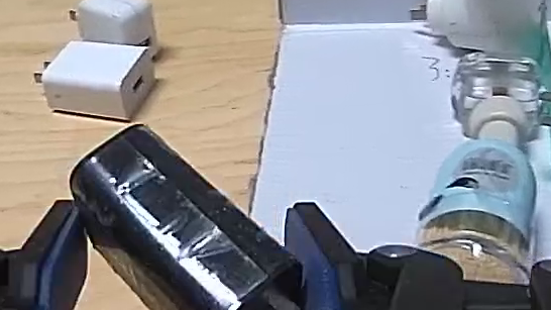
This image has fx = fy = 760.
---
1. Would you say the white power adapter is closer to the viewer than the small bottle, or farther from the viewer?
farther
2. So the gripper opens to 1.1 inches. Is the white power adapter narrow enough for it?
no
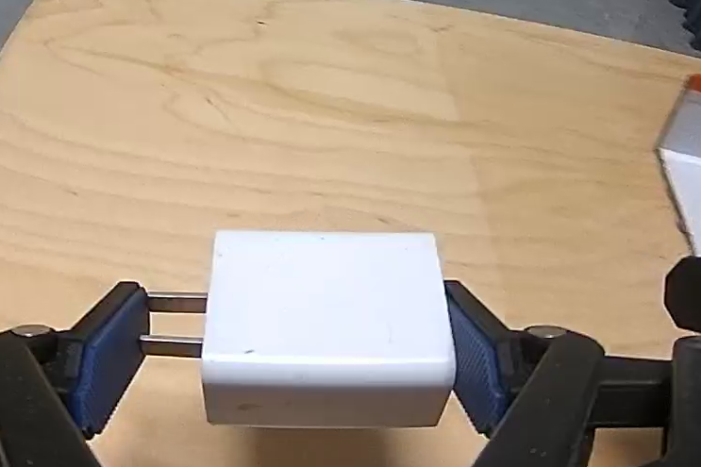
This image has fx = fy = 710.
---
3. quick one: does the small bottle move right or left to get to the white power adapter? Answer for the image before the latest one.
left
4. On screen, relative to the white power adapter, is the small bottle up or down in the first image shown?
down
